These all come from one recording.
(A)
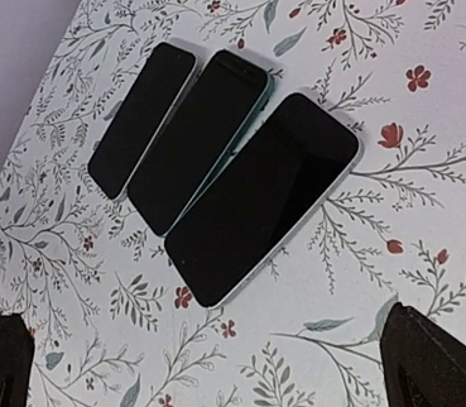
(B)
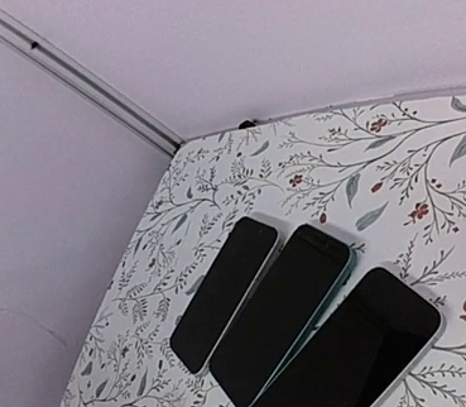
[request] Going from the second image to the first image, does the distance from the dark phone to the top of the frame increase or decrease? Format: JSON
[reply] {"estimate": "decrease"}
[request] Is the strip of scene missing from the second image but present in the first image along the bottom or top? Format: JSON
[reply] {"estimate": "bottom"}
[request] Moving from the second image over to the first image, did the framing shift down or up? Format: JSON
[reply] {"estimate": "down"}
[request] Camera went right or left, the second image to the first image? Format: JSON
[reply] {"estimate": "right"}
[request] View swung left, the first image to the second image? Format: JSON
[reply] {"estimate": "yes"}
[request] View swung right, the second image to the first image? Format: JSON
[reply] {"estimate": "yes"}
